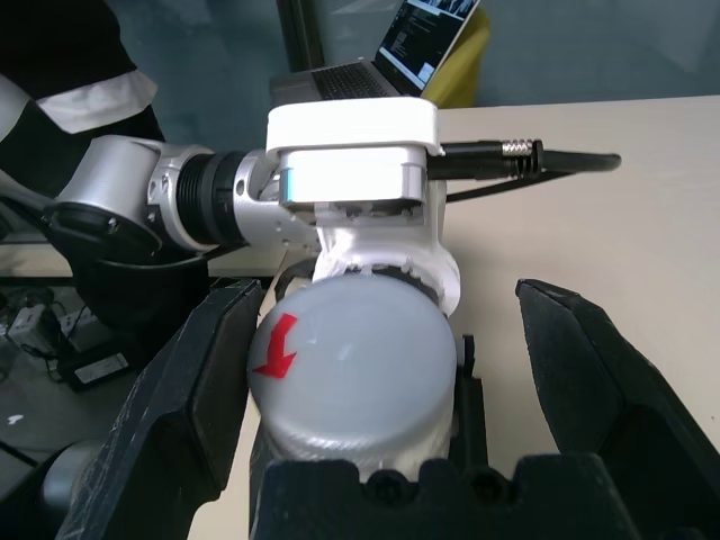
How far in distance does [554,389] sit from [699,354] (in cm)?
26.4

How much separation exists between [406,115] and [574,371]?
9.0 centimetres

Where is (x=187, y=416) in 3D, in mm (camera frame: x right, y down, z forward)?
(-28, 25, 75)

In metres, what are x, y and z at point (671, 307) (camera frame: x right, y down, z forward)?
(0.235, 0.028, 0.322)

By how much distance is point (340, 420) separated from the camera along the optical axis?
9.9 cm

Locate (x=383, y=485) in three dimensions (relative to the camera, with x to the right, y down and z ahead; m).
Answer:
(0.004, 0.031, 0.062)

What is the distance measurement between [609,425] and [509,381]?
0.740 feet

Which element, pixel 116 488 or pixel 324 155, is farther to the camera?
pixel 324 155

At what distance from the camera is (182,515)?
79 millimetres

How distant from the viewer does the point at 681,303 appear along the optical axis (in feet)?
1.064

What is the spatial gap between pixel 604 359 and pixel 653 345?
0.882 ft

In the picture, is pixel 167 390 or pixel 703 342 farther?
pixel 703 342

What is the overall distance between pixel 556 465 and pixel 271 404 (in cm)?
6.5

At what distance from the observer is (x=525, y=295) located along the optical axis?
117mm

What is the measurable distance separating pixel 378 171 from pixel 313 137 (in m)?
0.024

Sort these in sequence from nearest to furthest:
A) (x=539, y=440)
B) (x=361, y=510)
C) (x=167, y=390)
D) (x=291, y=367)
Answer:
(x=361, y=510) < (x=167, y=390) < (x=291, y=367) < (x=539, y=440)

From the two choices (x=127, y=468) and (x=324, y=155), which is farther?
(x=324, y=155)

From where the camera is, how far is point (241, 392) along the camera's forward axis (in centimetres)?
10.6

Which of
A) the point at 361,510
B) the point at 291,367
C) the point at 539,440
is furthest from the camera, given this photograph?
the point at 539,440

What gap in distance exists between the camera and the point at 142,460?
6.8 centimetres

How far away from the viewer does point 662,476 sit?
70 mm

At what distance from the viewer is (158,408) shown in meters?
0.074

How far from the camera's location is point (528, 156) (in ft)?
0.521
